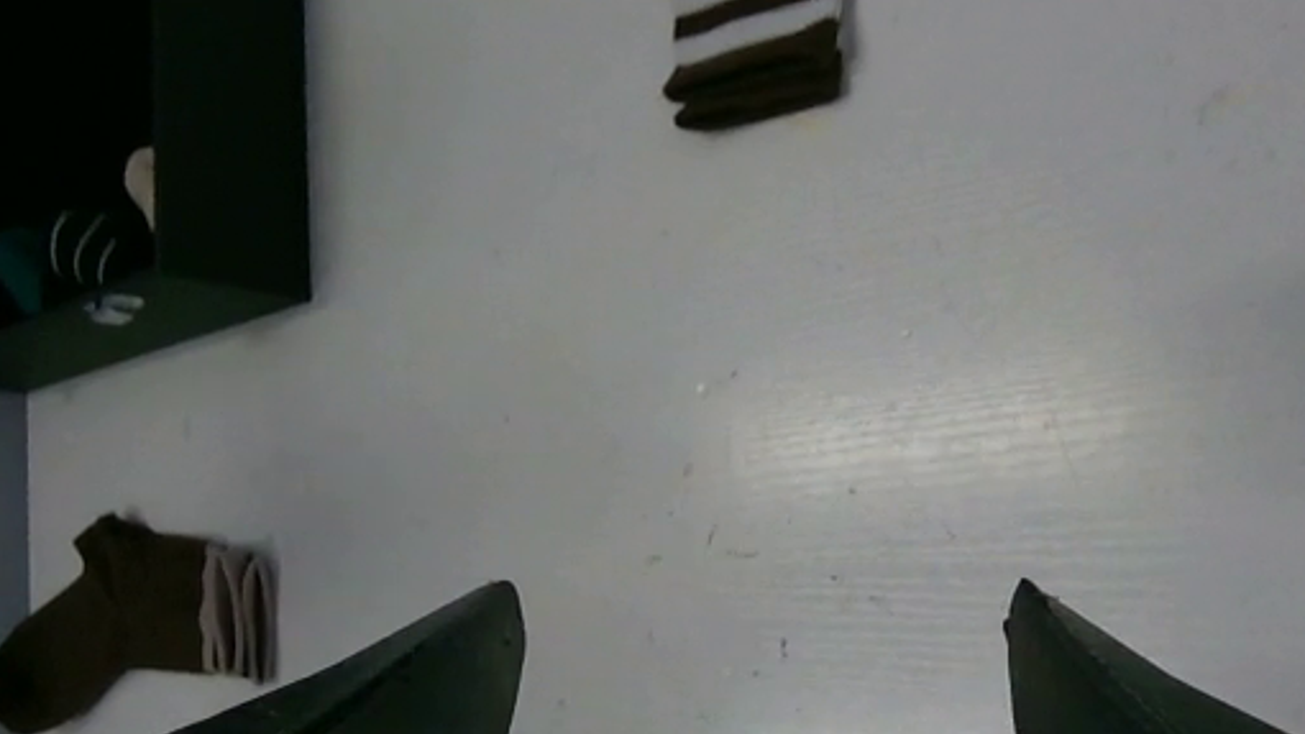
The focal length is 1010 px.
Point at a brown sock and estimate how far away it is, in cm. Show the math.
Position in the image: (157, 602)
Edges: (104, 517), (138, 669)
Span in the image = √((138 − 104)² + (669 − 517)²) = 156 px
Real span ≈ 9.6 cm
Depth = focal length × real span / span in the image = 1010 × 9.6 / 156 = 62.2 cm
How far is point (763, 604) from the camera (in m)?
0.37
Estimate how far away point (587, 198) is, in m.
0.42
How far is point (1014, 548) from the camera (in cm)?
32.1
